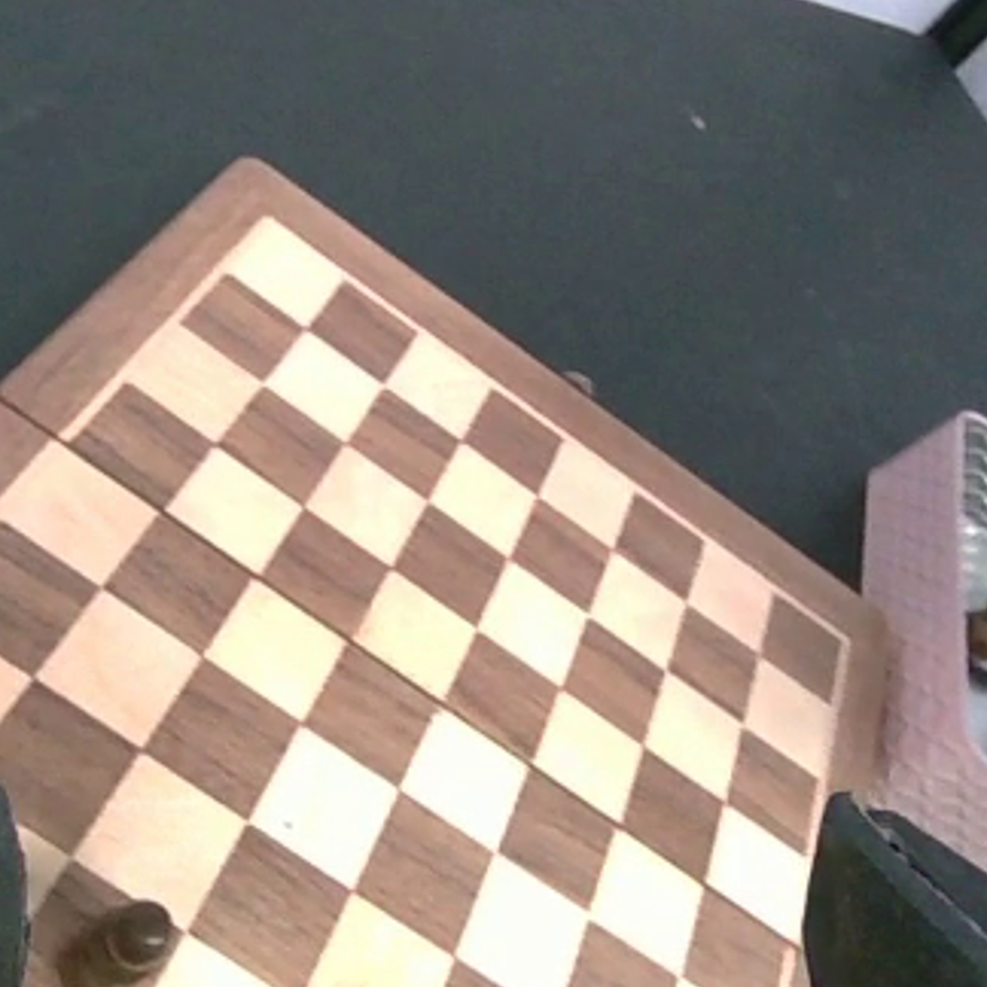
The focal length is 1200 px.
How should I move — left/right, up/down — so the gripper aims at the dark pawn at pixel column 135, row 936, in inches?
left 2.1 / down 4.2
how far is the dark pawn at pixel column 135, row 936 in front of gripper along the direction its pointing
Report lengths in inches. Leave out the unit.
3.6
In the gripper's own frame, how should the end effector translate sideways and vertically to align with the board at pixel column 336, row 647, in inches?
left 0.9 / down 4.4
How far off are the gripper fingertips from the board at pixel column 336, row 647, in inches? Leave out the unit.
8.9
